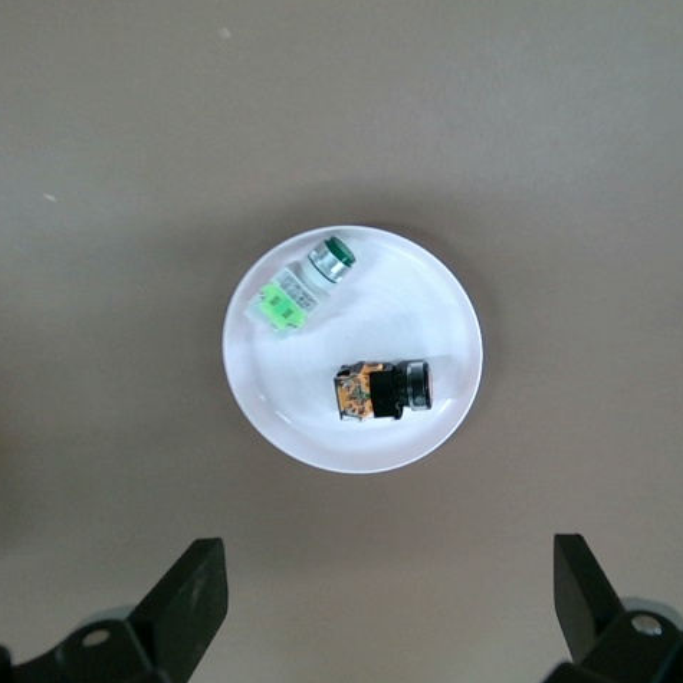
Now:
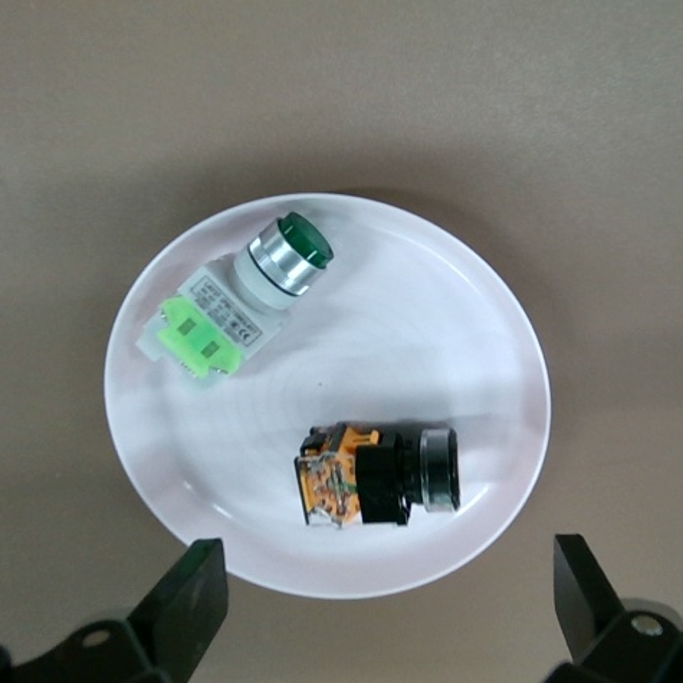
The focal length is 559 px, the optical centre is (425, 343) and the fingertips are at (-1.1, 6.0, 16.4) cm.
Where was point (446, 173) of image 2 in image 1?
[420, 212]
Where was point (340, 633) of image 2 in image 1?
[357, 503]
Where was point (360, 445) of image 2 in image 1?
[371, 371]
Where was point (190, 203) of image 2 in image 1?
[273, 232]
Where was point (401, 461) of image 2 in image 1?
[396, 379]
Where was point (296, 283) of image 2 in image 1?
[336, 275]
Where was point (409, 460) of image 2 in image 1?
[400, 379]
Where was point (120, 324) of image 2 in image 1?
[234, 301]
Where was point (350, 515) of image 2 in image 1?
[366, 413]
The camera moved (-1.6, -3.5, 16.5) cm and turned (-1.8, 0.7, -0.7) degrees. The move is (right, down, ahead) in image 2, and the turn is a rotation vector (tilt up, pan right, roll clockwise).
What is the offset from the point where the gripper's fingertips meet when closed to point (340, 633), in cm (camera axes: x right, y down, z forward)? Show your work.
Same point in image 1: (357, 503)
Lens distortion: small
Without the rotation = (357, 503) rotated by (1.8, -0.7, 0.7) degrees = (349, 484)
Disparity in y = 484 - 633 = -149 px
Pixels from centre = 484 - 343 = 141 px
Depth = (focal length × move down - pixels from centre × move ahead) / disparity = (559 × (-3.5) - 141 × 16.5) / (-149) = (-1956.5 - 2326.5) / (-149) = -4283 / (-149) = 28.7 cm
Right of the camera ≈ -4.5 cm
Down from the camera ≈ 15.0 cm
From the fingertips = (right, down, depth) - fingertips = (-4.5, 15.0, 28.7) - (-1.1, 6.0, 16.4) = (-3.4, 9.0, 12.3) cm
Between the fingers? no
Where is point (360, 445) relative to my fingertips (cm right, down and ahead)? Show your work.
Same point in image 1: (371, 371)
Lens distortion: small
Without the rotation = (371, 371) rotated by (1.8, -0.7, 0.7) degrees = (364, 353)
Disparity in y = 353 - 445 = -92 px
Pixels from centre = 353 - 343 = 10 px
Depth = (focal length × move down - pixels from centre × move ahead) / disparity = (559 × (-3.5) - 10 × 16.5) / (-92) = (-1956.5 - 165) / (-92) = -2121.5 / (-92) = 23.1 cm
Right of the camera = (x - centre x) × depth / focal length = (360 - 425) × 23.1 / 559 = -2.7 cm
Down from the camera = (y - centre y) × depth / focal length = (445 - 343) × 23.1 / 559 = 4.2 cm
From the fingertips = (right, down, depth) - fingertips = (-2.7, 4.2, 23.1) - (-1.1, 6.0, 16.4) = (-1.6, -1.8, 6.7) cm
Between the fingers? no
